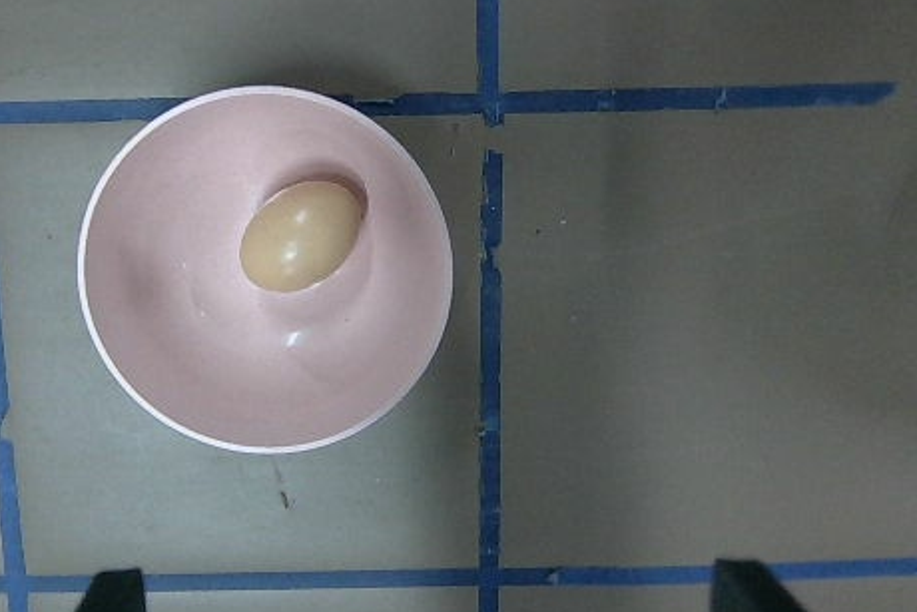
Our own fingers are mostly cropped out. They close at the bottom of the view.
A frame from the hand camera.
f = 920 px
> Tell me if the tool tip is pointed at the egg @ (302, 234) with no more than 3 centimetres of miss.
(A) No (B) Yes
(A) No
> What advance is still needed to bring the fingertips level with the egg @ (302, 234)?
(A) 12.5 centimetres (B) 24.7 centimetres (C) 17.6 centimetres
(B) 24.7 centimetres
